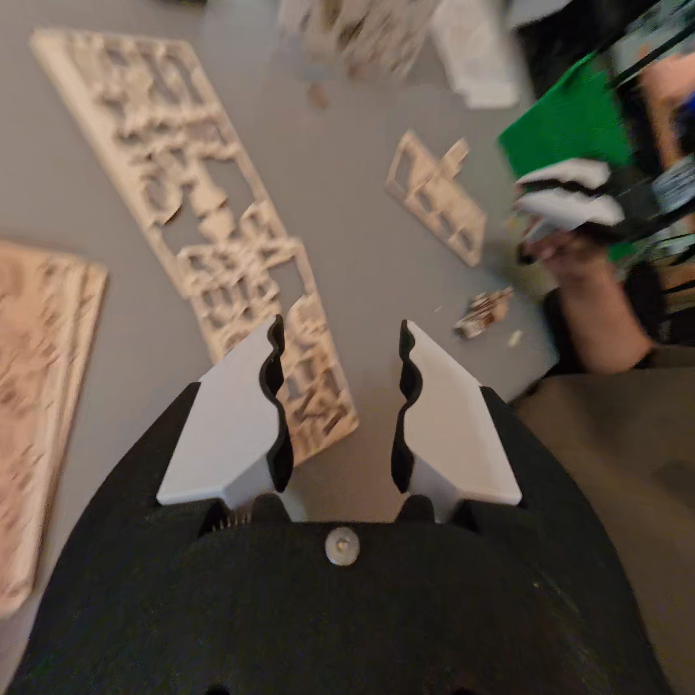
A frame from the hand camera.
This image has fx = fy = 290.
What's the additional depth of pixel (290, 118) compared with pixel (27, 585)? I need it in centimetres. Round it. 13 centimeters
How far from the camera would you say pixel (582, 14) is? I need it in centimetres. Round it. 212 centimeters
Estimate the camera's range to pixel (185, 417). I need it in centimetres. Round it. 8 centimeters
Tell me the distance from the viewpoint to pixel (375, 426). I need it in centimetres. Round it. 26 centimeters
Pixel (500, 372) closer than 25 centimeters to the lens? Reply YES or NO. NO
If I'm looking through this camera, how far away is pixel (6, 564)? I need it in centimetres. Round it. 13 centimeters
